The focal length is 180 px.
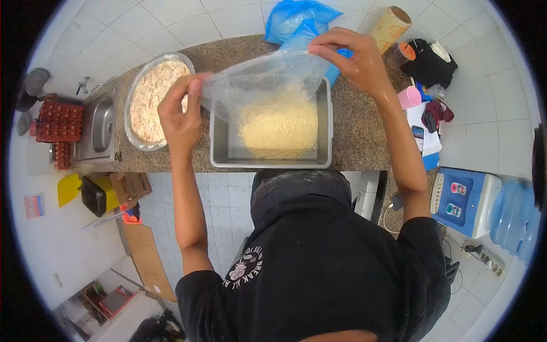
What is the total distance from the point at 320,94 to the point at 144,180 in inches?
75.73

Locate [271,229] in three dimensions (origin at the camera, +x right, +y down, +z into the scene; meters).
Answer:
(-0.012, 0.114, 0.307)

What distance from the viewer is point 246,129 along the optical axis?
25.05 inches

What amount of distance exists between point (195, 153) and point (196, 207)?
41.4cm

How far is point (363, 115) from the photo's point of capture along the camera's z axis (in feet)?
2.097

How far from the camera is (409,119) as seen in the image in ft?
1.919

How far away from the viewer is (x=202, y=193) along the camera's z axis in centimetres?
156.8

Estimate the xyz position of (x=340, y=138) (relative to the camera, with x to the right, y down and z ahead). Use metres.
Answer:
(0.241, -0.112, 0.645)

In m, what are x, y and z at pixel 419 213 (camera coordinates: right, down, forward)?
(0.278, 0.091, 0.252)

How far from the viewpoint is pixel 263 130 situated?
0.614m

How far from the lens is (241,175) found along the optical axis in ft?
5.203

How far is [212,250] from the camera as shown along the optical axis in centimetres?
162.0

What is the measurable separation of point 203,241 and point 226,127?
0.435 meters

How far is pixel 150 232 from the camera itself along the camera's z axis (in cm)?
167.1

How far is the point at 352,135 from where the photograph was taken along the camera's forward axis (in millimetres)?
644
